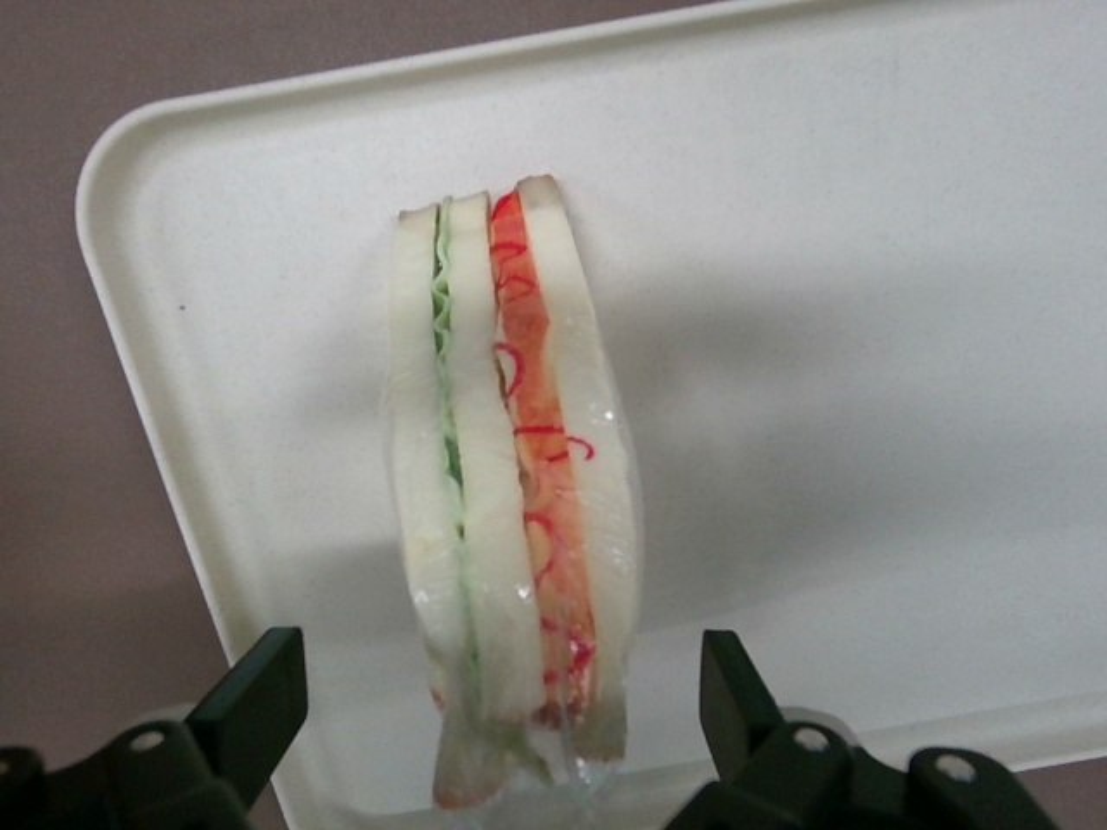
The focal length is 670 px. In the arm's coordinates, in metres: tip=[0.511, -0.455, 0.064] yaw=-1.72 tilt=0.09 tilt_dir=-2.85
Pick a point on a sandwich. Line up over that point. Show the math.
Sandwich: pixel (511, 486)
Going straight down, the gripper lands at: (508, 638)
Gap right in the image: about 0.001 m
Gap up in the image: about 0.045 m
Image right, in the arm's axes = (cos(yaw), sin(yaw)) = (cos(-1.72), sin(-1.72)) = (-0.149, -0.989)
Image up, in the arm's axes = (-sin(yaw), cos(yaw)) = (0.989, -0.149)
Move = gap right * image right + gap up * image up = 0.001 * (-0.149, -0.989) + 0.045 * (0.989, -0.149) = (0.044, -0.008) m
Goal = tip + move = (0.511, -0.455) + (0.044, -0.008) = (0.555, -0.463) m
Distance to move = sqrt(0.044^2 + (-0.008)^2) = 0.045 m
Lined up before moving (within 0.02 m)? 0.045 >= 0.02, so no
